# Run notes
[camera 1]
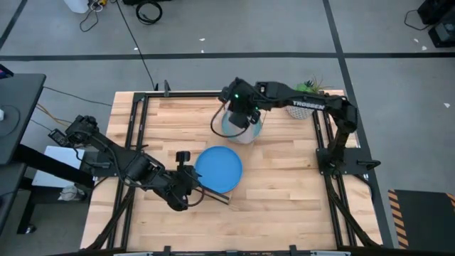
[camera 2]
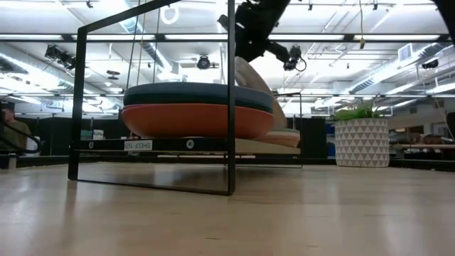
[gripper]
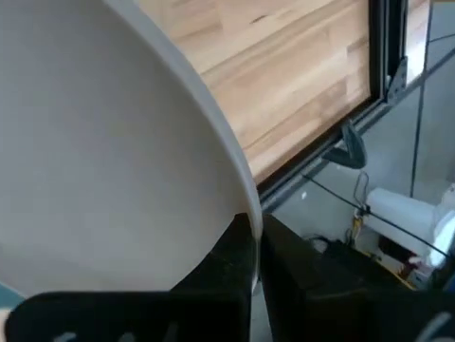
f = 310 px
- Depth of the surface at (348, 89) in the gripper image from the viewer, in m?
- About 0.48 m
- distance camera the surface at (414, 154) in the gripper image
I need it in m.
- About 2.61 m
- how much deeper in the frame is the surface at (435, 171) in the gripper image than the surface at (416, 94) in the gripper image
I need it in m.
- About 0.76 m
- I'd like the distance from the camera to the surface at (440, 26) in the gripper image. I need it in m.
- About 2.15 m
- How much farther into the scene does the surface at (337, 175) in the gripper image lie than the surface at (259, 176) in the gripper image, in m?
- About 1.61 m
